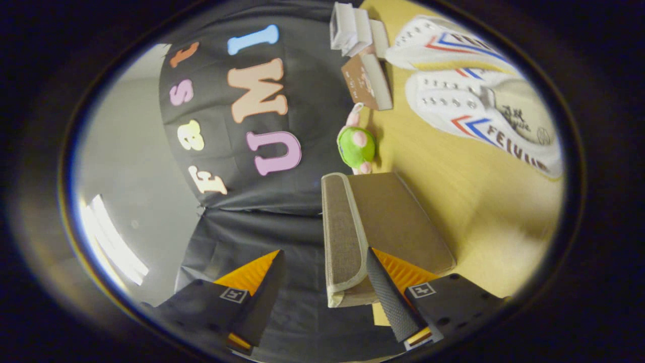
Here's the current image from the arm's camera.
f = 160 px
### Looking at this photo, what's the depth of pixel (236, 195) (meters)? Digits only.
1.149

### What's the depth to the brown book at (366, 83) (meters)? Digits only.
0.306

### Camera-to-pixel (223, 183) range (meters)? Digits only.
1.071

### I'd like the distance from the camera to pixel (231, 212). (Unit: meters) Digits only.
1.173

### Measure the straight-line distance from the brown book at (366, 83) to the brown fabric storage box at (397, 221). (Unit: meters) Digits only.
0.346

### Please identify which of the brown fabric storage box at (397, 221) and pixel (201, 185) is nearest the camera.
brown fabric storage box at (397, 221)

